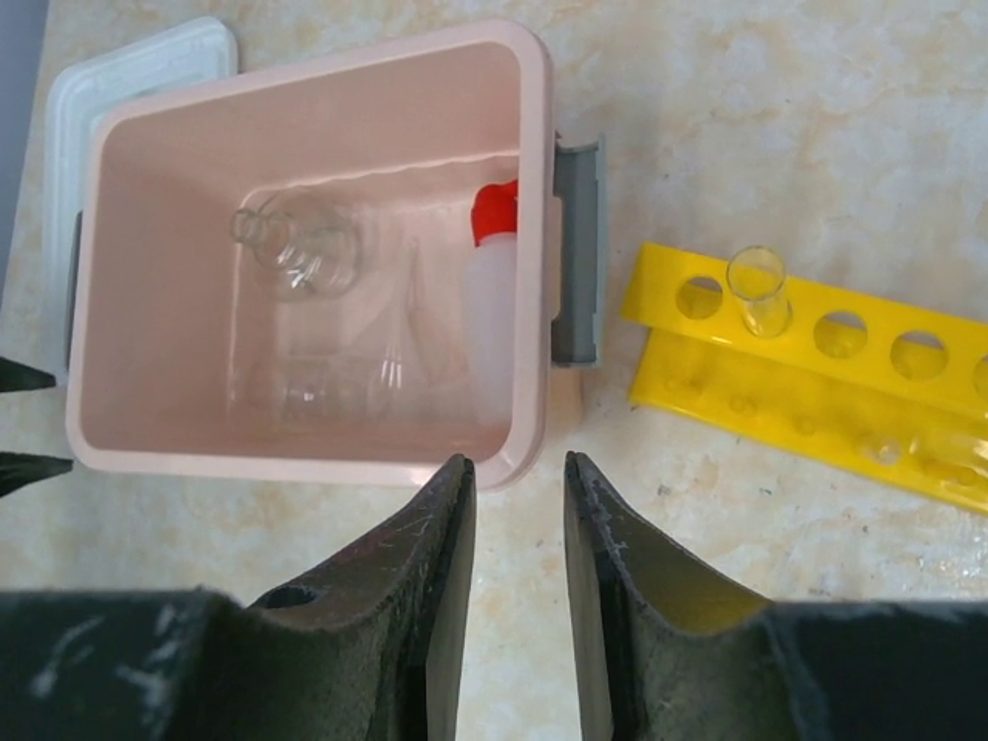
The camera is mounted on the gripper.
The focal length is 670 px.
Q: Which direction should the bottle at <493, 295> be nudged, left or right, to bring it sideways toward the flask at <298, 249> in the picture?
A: Left
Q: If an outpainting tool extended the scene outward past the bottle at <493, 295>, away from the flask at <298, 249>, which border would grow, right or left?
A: Right
